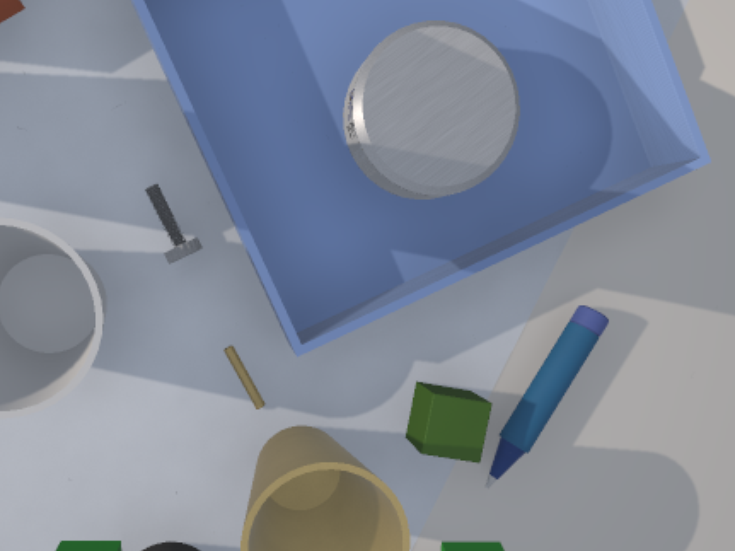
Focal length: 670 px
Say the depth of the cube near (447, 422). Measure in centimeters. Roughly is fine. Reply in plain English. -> The cube near (447, 422) lies at roughly 35 centimetres from the camera.
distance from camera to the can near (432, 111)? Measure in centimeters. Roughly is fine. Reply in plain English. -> The depth of the can near (432, 111) is 33 centimetres.
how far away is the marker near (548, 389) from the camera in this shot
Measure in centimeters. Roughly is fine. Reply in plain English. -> Measured from the camera, the marker near (548, 389) is 38 centimetres away.
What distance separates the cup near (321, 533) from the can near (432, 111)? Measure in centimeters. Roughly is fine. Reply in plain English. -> The vector from the cup near (321, 533) to the can near (432, 111) has a length of 22 centimetres.
